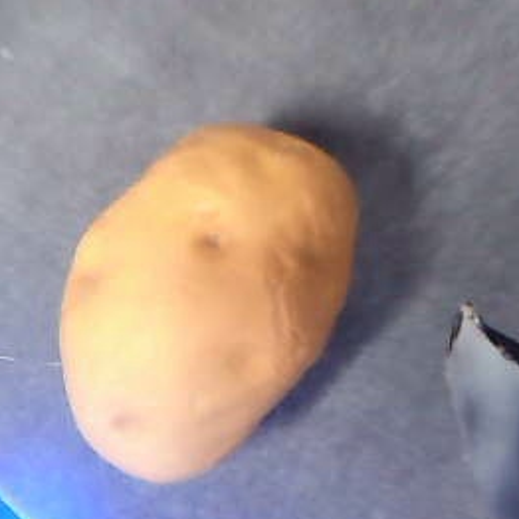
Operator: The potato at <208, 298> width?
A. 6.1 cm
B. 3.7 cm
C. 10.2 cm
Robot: A
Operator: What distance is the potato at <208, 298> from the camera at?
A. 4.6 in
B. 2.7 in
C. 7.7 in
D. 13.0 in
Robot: C
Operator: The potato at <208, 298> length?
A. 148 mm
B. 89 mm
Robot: B
